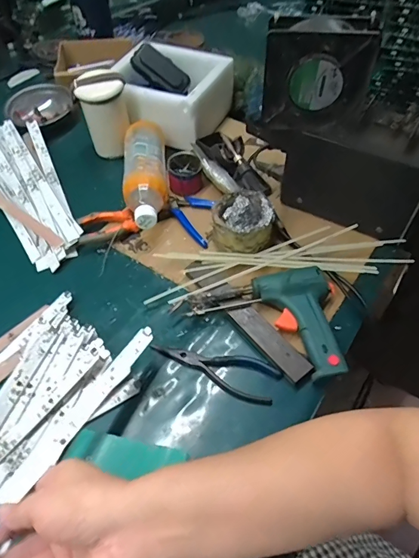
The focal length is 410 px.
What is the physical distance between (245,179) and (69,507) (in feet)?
1.583

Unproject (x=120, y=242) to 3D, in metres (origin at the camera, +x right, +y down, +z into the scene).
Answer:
(-0.131, -0.053, 0.610)

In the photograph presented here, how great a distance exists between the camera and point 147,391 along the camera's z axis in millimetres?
481

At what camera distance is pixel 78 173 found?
2.482 ft

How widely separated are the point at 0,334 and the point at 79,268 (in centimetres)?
13.2

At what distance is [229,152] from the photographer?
63.7cm

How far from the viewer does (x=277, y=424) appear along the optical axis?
0.450 m

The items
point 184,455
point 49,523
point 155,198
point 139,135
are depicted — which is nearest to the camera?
point 49,523

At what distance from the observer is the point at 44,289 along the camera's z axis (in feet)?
1.879

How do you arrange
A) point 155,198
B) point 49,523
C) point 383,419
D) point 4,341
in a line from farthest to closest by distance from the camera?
1. point 155,198
2. point 4,341
3. point 383,419
4. point 49,523

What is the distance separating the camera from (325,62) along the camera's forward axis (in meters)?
0.453

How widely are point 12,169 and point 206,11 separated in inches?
28.91

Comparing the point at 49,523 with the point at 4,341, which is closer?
the point at 49,523

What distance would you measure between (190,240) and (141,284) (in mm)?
99

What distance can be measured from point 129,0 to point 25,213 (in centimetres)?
92.0

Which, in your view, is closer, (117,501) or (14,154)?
(117,501)

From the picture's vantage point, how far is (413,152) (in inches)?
18.71

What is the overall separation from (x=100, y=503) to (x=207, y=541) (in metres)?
0.077

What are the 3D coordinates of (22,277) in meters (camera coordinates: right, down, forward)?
(-0.265, -0.002, 0.588)

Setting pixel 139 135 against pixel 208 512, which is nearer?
pixel 208 512

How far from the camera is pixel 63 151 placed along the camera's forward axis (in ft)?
2.442

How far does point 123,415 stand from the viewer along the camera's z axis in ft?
1.499

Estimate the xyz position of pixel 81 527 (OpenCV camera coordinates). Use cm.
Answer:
(-8.5, 16.6, 27.6)
